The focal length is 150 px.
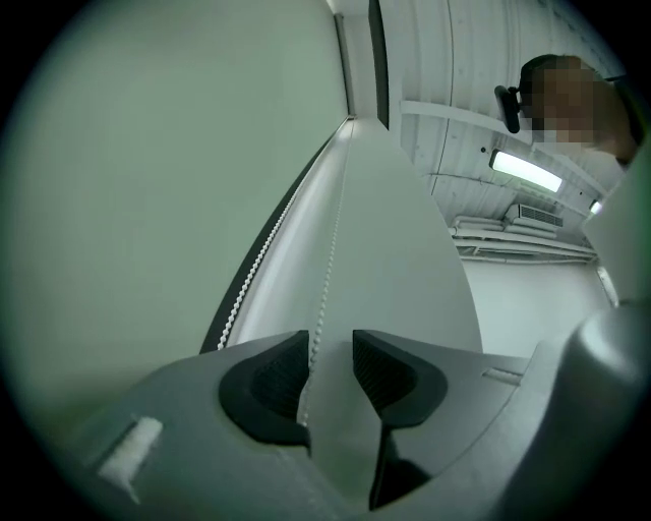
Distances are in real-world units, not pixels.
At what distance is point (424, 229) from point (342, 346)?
0.142m

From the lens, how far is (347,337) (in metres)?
0.111

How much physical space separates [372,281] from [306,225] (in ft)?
0.400

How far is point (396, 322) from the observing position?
0.112 meters

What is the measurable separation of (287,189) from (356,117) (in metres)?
1.030

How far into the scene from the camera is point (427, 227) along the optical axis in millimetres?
148

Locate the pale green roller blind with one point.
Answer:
[154, 184]

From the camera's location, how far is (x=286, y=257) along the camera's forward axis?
0.178m

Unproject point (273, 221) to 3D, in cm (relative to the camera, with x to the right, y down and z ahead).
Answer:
(-6.9, -4.8, 19.4)

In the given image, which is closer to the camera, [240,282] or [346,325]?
[346,325]

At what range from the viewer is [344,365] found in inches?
3.93

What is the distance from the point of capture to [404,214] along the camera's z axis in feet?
0.529

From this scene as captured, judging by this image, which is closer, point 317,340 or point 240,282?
point 317,340

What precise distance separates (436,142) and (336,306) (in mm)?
1697

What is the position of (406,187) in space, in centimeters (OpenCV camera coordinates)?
(11.4, -10.0, 19.3)

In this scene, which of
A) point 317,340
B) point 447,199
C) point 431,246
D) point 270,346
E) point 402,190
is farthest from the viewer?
point 447,199

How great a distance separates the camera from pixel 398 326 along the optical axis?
11.0cm

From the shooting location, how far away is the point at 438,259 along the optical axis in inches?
5.13
